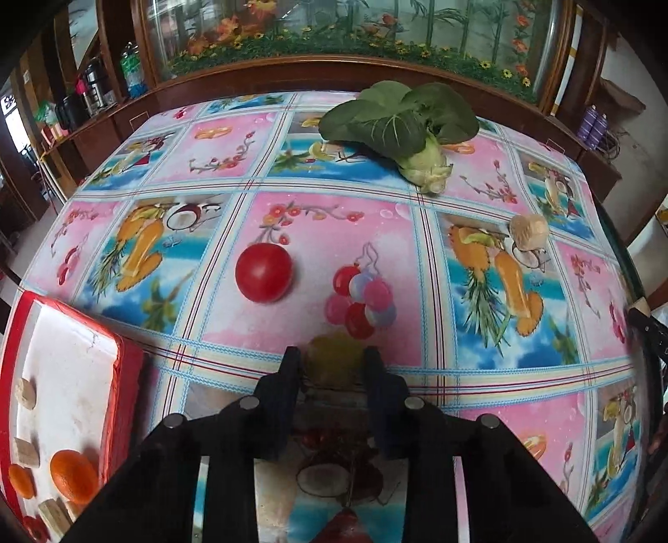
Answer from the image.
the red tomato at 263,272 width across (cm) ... 3.0
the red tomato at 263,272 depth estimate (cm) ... 12.4
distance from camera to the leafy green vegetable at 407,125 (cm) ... 16.1
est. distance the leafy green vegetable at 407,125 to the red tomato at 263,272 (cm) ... 15.3
